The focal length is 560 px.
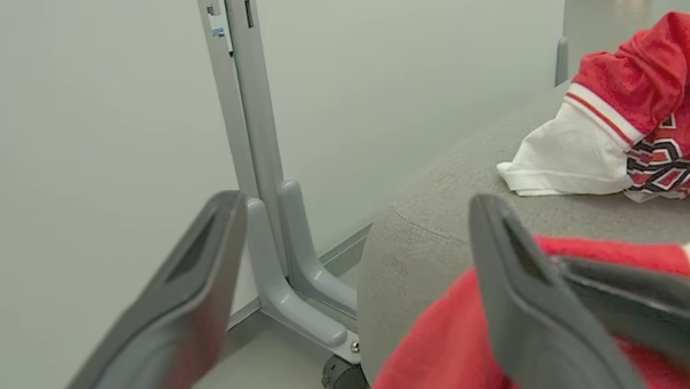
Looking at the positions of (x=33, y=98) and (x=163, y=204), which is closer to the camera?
(x=33, y=98)

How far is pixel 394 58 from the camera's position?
945 mm

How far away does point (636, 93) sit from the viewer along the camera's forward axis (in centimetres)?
40.3

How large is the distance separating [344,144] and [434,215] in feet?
1.337

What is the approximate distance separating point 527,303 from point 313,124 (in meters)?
0.773

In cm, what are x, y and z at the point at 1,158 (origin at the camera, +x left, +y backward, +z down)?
(33.6, -53.9, -3.5)

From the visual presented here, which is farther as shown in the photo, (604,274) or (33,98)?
(33,98)

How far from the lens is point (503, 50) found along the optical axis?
3.945 ft

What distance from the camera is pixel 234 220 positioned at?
0.099 m

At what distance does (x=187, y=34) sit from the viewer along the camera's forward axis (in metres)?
0.658

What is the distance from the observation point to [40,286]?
0.597 meters

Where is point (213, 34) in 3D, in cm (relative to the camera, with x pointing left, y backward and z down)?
(16.1, -68.2, -19.6)

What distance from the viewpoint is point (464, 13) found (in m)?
1.062

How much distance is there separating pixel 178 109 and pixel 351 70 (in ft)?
0.998

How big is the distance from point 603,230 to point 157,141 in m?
0.488

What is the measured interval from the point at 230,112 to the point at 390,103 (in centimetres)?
33.0

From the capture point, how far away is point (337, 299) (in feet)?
2.744

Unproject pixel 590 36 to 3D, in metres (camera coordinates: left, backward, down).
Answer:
(-1.099, -2.488, -0.709)

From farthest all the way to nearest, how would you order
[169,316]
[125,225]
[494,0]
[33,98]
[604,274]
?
[494,0], [125,225], [33,98], [604,274], [169,316]

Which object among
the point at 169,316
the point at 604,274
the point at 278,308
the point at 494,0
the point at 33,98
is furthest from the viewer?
the point at 494,0

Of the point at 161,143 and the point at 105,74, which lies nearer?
the point at 105,74

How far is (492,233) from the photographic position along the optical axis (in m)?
0.099

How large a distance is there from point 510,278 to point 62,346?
663 millimetres
